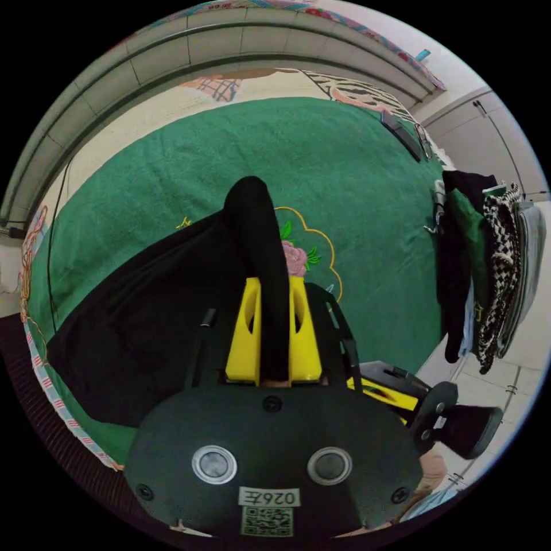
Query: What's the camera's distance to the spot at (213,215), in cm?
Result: That's 18.6 cm.
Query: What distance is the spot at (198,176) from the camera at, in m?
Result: It's roughly 0.180 m from the lens.
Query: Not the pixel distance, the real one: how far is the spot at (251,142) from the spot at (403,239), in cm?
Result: Close to 33.7 cm.
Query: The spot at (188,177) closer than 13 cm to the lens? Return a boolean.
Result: false
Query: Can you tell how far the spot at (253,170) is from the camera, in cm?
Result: Maybe 19.8 cm.
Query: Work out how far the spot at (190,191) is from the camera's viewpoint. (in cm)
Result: I'd estimate 18.0 cm.
